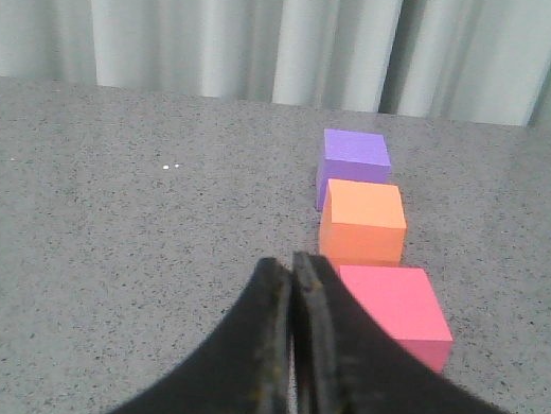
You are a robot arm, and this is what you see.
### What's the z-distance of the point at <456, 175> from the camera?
581 millimeters, roughly.

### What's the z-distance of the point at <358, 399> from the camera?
65 millimeters, roughly.

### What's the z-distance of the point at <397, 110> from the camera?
713 millimeters, roughly.

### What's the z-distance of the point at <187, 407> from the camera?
64 millimeters, roughly.

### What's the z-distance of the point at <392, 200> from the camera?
421 millimeters, roughly.

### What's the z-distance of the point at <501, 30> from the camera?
655 millimeters, roughly.

